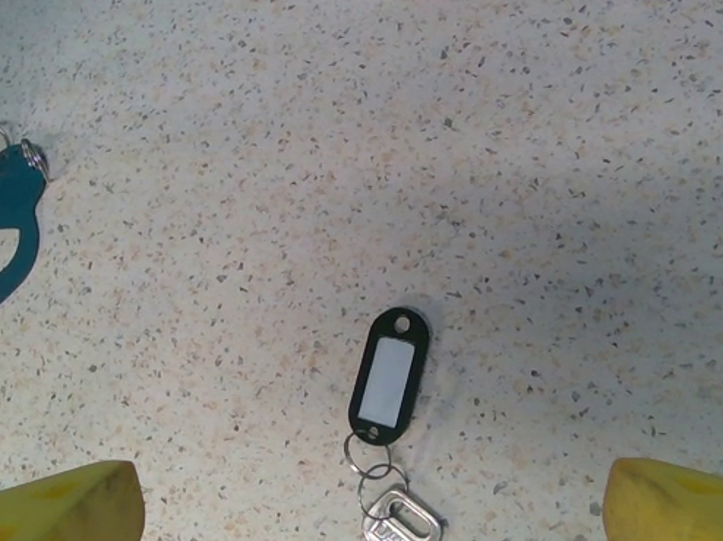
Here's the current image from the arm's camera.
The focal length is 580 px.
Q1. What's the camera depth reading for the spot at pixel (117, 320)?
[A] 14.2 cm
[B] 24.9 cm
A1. B

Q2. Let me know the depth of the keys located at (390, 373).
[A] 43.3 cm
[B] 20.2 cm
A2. B

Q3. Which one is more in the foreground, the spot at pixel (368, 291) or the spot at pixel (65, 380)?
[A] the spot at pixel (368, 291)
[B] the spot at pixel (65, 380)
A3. A

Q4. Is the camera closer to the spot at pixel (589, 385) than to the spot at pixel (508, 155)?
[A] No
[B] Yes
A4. B

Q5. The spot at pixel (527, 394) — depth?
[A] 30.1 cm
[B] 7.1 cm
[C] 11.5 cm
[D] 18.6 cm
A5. D

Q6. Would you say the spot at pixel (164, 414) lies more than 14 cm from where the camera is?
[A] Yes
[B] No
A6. A

